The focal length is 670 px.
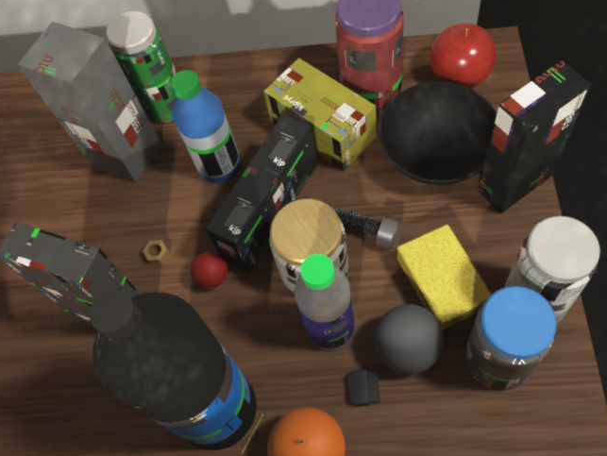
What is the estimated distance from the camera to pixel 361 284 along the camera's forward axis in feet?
2.53

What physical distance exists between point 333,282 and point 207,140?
259 millimetres

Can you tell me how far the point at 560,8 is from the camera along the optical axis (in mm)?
1960

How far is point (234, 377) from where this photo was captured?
2.031ft

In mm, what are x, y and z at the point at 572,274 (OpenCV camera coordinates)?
(244, 42, 596)

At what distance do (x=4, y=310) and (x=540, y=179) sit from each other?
660mm

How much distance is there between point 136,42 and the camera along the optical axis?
30.56 inches

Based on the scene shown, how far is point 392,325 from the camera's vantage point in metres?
0.68

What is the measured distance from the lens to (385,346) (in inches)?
26.63

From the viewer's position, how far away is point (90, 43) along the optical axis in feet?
2.34

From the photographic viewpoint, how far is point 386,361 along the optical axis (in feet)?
2.24

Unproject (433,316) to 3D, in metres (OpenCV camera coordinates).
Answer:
(0.136, 0.093, 0.691)

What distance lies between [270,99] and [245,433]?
39.9cm

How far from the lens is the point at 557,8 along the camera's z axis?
196.1cm

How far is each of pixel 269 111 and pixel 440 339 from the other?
1.225 feet

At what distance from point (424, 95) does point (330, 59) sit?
159mm

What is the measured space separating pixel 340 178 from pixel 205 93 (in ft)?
0.67

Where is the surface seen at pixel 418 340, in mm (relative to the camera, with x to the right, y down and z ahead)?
(115, 113, 664)
